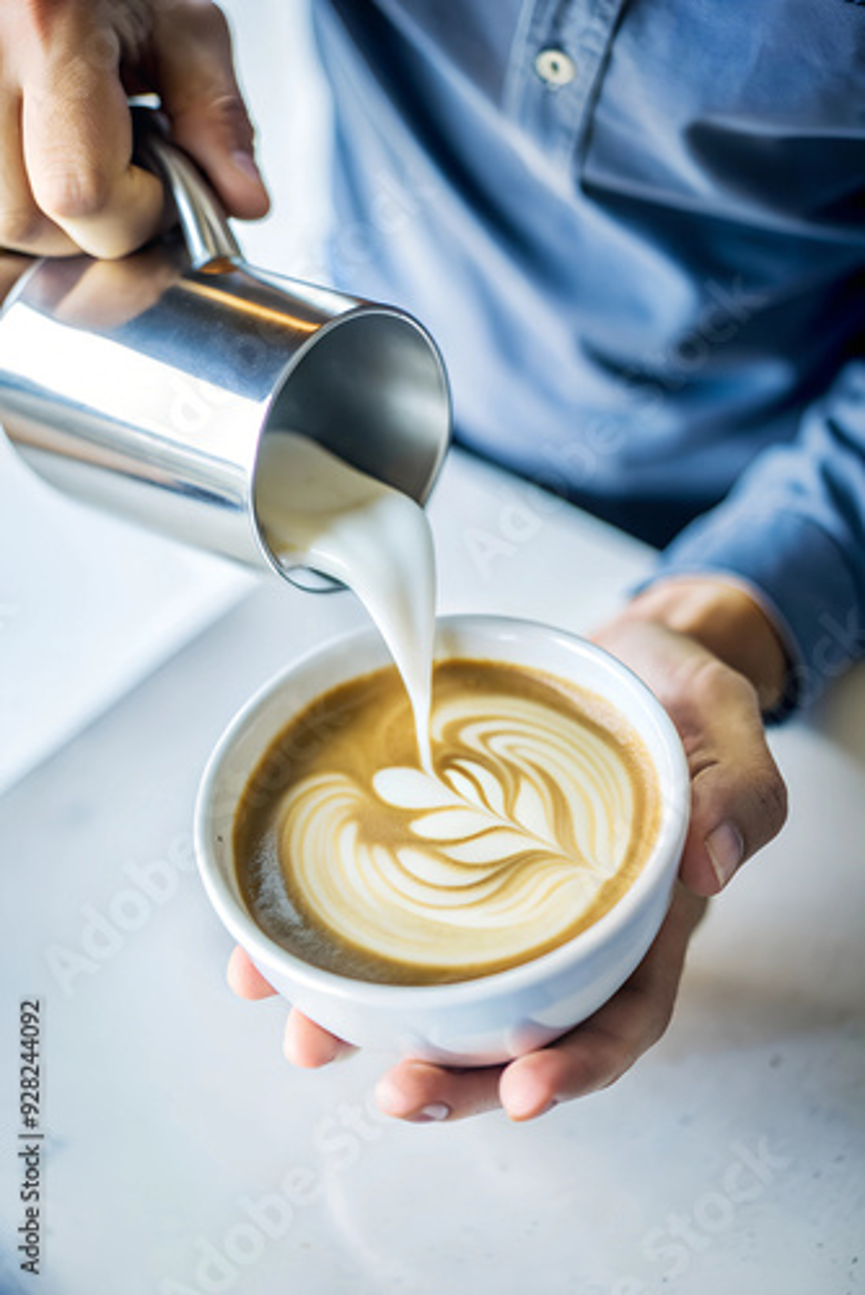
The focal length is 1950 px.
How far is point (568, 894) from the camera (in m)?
0.473
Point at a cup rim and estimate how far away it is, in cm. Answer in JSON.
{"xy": [495, 977], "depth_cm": 43.7}
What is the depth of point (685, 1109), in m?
0.505
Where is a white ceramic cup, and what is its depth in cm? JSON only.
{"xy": [495, 995], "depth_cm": 43.4}
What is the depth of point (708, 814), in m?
0.498
